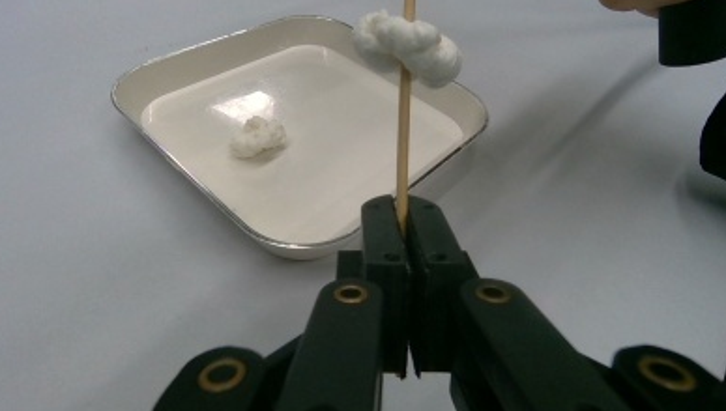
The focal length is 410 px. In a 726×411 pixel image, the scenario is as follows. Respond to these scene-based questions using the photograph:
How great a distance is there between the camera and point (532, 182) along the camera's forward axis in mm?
213

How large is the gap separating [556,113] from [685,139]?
3.19 inches

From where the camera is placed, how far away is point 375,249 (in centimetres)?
8.2

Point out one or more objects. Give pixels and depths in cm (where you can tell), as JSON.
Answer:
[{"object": "wooden skewer", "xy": [406, 101]}, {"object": "tray", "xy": [186, 60], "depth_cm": 22.1}]

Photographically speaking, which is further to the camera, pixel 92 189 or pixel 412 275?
pixel 92 189

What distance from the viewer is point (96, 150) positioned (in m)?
0.189

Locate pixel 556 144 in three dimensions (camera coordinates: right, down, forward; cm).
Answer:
(11.3, -3.5, 23.8)

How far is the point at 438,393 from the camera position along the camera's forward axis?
0.136 meters

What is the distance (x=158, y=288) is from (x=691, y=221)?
24.9 cm

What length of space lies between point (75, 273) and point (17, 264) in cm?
2.2

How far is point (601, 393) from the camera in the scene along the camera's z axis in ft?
0.160

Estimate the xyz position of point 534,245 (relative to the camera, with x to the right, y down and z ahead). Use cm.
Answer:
(7.7, 1.8, 18.4)

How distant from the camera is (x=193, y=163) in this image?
0.188 m

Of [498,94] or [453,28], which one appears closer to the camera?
[498,94]

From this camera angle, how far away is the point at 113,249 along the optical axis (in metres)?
0.155

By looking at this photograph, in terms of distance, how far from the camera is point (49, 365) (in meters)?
0.125

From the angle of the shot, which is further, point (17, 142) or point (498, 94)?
point (498, 94)

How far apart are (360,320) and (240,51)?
0.733ft
